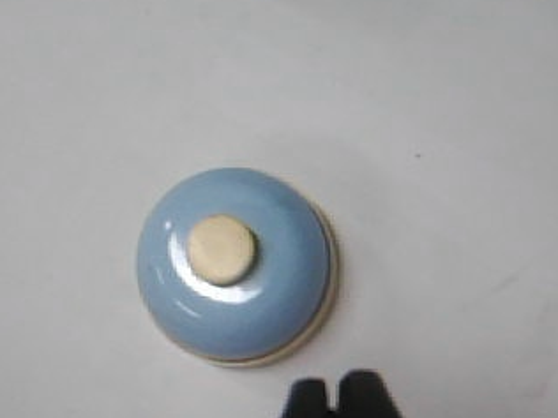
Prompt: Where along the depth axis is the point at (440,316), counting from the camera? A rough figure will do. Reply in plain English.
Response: The camera is 28 cm from the point at (440,316).

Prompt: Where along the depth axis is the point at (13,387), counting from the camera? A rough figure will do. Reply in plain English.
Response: The camera is 29 cm from the point at (13,387).

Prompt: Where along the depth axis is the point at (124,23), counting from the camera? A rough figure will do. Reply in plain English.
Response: The camera is 31 cm from the point at (124,23).

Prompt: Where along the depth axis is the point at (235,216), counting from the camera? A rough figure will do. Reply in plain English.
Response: The camera is 25 cm from the point at (235,216).

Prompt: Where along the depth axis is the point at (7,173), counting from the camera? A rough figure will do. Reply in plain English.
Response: The camera is 30 cm from the point at (7,173).

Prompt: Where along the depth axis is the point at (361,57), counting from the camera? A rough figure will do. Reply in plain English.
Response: The camera is 30 cm from the point at (361,57).

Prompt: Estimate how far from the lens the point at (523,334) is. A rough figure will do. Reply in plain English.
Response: Maybe 27 cm.

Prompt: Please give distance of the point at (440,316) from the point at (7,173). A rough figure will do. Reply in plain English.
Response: Straight line: 15 cm.

